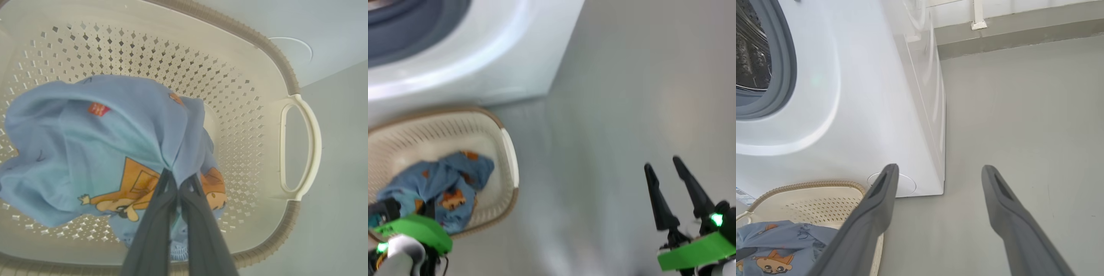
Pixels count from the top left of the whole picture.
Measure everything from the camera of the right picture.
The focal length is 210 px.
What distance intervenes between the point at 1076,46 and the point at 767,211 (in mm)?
1131

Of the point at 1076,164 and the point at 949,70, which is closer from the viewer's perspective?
the point at 1076,164

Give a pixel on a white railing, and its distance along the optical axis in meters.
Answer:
[978,6], 0.786 meters

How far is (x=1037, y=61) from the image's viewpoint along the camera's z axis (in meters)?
0.761

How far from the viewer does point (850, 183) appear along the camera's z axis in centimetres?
40.6

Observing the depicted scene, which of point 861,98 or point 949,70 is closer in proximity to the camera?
point 861,98

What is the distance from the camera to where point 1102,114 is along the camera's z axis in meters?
0.519

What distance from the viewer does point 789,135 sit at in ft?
1.257

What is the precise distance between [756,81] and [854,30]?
38.3cm

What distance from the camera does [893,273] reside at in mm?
390

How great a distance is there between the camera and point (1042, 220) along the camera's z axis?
1.250 feet

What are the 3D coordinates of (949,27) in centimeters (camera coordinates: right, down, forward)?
(13.4, -49.1, 91.7)

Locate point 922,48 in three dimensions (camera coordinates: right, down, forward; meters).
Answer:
(0.004, -0.159, 0.369)

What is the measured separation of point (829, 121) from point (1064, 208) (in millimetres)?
454

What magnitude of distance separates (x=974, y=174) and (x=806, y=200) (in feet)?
1.229

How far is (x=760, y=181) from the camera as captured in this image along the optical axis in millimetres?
480

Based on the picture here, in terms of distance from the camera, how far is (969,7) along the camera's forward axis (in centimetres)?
83.9

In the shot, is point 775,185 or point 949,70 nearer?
point 775,185
